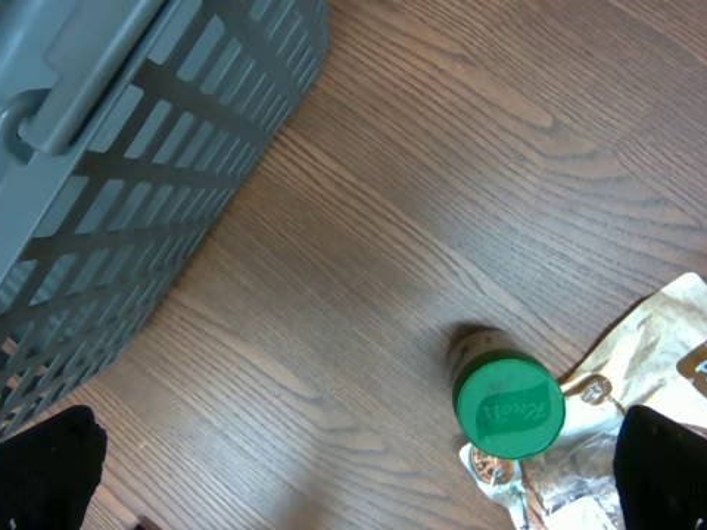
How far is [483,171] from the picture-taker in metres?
0.373

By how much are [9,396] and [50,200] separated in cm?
13.6

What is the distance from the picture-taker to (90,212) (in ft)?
0.587

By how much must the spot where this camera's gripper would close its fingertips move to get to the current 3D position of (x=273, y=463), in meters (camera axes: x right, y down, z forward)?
(-0.065, 0.137, 0.315)

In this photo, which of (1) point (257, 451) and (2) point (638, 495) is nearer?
(2) point (638, 495)

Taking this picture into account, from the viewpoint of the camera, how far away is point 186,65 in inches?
6.98

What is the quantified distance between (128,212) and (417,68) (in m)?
0.257

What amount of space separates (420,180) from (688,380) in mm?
244

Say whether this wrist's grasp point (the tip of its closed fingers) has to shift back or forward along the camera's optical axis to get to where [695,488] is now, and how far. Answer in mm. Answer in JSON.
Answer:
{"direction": "back", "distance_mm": 27}

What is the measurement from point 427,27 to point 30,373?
0.350 meters

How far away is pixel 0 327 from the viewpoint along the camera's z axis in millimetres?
173

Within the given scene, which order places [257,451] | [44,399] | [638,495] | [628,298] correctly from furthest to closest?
1. [257,451]
2. [628,298]
3. [44,399]
4. [638,495]

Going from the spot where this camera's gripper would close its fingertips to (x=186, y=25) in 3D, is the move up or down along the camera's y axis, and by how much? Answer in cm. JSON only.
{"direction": "up", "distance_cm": 11.2}

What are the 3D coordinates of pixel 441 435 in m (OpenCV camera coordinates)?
(0.071, 0.139, 0.391)

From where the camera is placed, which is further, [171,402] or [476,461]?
[171,402]

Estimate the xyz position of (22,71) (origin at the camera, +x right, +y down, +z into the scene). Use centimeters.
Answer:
(-28.4, -16.6, 39.7)

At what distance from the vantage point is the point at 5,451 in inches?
2.79

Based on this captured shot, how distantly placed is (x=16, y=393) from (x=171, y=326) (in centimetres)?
18.5

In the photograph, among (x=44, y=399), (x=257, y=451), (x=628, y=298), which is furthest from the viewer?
(x=257, y=451)

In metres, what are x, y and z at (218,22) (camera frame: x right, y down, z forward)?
(-0.051, -0.092, 0.179)

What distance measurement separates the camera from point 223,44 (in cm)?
18.6

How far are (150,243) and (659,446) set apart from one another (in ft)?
0.804

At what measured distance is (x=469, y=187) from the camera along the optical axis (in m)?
0.375

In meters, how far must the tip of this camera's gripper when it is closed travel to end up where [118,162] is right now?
0.133

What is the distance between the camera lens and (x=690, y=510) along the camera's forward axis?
0.067m

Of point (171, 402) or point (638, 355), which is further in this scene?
point (171, 402)

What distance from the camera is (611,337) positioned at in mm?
370
